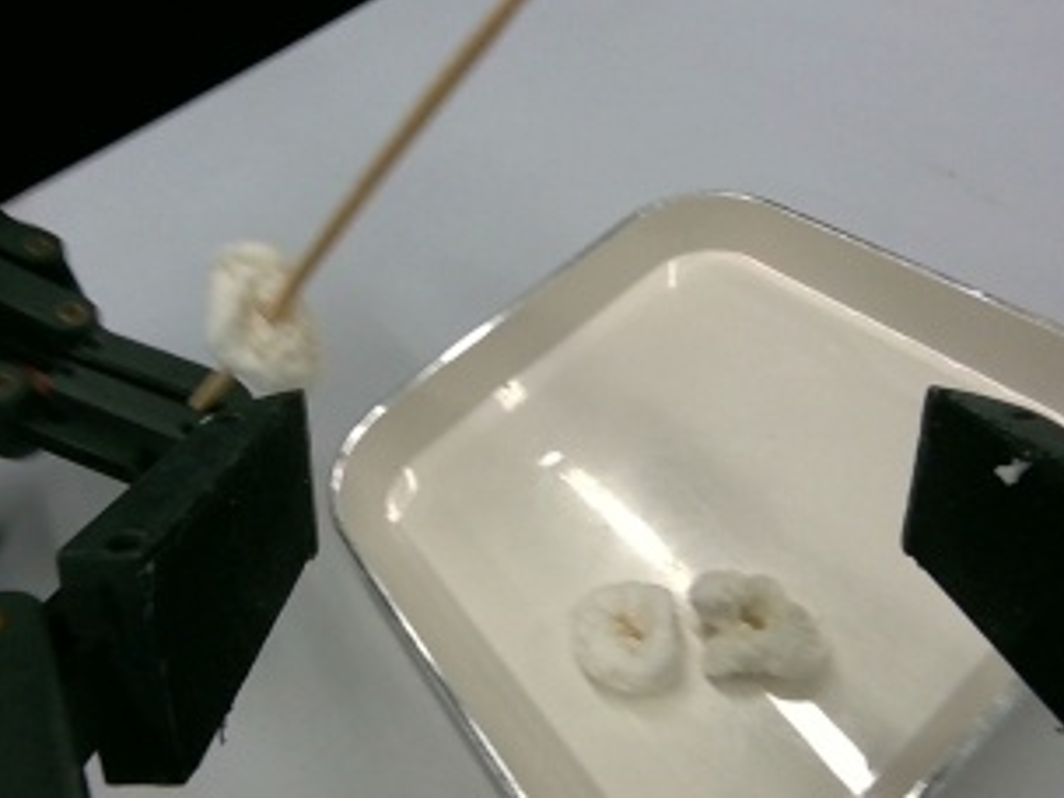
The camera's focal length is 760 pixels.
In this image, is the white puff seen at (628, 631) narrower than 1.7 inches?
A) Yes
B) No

A

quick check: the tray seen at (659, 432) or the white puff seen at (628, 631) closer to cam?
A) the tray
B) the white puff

B

